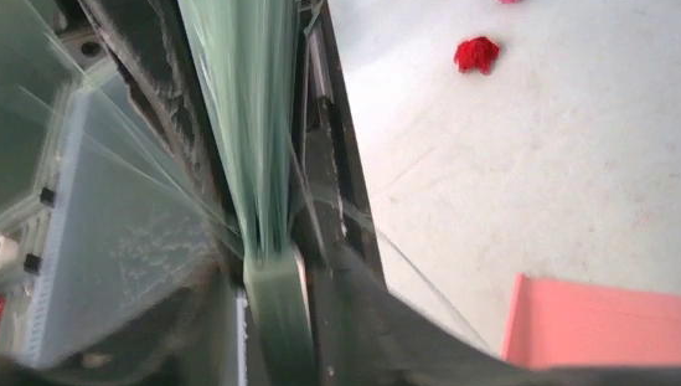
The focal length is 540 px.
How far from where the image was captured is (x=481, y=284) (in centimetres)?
41.4

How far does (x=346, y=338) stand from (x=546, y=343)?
0.32 metres

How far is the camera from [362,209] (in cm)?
50.6

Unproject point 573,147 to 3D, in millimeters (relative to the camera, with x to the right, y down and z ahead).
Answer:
(176, -35, 427)

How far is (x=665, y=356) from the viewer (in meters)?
0.34

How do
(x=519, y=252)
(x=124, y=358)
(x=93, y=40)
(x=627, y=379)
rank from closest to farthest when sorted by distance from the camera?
(x=627, y=379), (x=124, y=358), (x=93, y=40), (x=519, y=252)

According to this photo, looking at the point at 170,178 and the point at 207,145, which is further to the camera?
the point at 170,178

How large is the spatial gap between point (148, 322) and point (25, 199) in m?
0.89

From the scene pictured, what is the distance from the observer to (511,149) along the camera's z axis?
1.484 ft

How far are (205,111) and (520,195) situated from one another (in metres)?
0.37

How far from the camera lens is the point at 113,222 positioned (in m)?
0.70

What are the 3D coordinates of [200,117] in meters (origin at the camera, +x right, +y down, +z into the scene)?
(-0.028, -0.015, 0.105)

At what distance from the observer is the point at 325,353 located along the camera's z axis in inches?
4.32

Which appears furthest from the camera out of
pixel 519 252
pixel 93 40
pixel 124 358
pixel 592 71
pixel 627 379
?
pixel 592 71

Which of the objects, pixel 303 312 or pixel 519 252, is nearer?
pixel 303 312

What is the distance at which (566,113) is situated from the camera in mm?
443

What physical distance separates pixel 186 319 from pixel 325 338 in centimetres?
3.1

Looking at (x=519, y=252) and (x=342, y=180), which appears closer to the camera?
(x=519, y=252)

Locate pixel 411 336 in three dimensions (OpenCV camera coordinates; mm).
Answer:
(11, 23, 88)

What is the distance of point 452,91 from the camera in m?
0.51

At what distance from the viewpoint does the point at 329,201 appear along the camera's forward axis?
52.8cm

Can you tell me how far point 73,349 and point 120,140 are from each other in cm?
32.0
